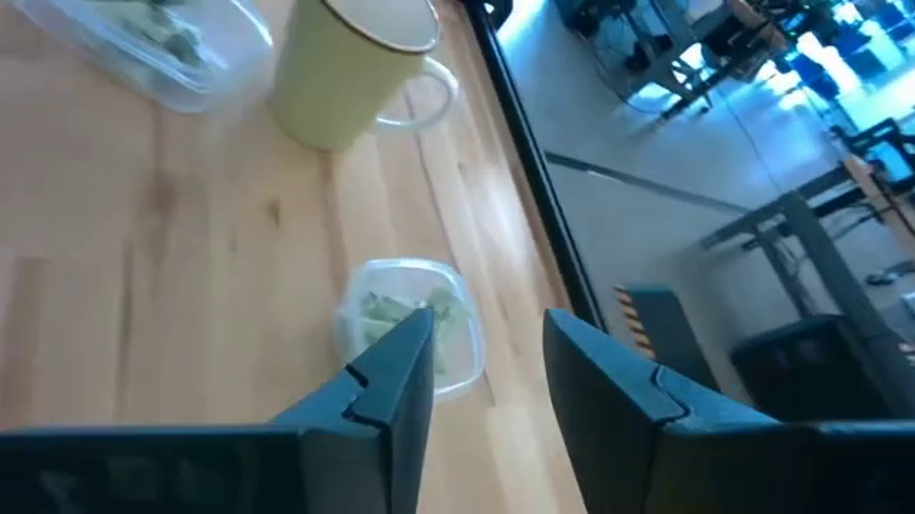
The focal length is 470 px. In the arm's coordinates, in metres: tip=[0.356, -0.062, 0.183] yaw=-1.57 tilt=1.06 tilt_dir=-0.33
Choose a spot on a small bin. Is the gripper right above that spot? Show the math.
Small bin: at (456, 340)
Going straight down, the gripper lands at: (285, 469)
Gap right in the picture ≈ 0.074 m
Gap up in the picture ≈ 0.073 m
Picture right, in the arm's axes = (cos(yaw), sin(yaw)) = (cos(-1.57), sin(-1.57)) = (0.001, -1.000)
Picture up, in the arm's axes = (-sin(yaw), cos(yaw)) = (1.000, 0.001)
Move = gap right * picture right + gap up * picture up = 0.074 * (0.001, -1.000) + 0.073 * (1.000, 0.001) = (0.073, -0.074) m
Target = tip + move = (0.356, -0.062) + (0.073, -0.074) = (0.429, -0.136) m
Distance to move = sqrt(0.073^2 + (-0.074)^2) = 0.104 m
Lined up (within 0.02 m)? 0.104 >= 0.02, so no
